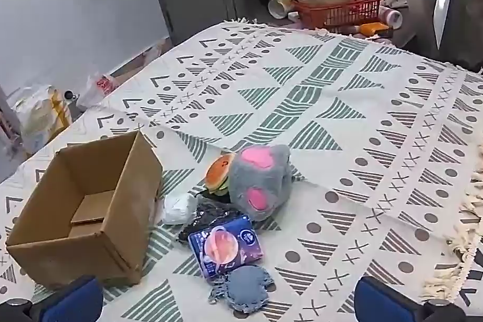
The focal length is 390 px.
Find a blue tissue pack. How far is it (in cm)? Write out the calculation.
Position in the image: (229, 246)
Endpoints: (196, 258), (257, 235)
Size in the image = √((257 - 196)² + (258 - 235)²) = 65 px
Physical size ≈ 7.1 cm
Distance = focal length × physical size / size in the image = 390 × 7.1 / 65 = 42.6 cm
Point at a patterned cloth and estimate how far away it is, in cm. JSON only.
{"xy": [386, 132], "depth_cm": 53.7}
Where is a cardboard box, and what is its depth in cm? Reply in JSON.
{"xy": [85, 219], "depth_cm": 56.4}
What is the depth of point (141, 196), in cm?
49.3
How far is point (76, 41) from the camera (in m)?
1.57
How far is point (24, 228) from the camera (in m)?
0.47
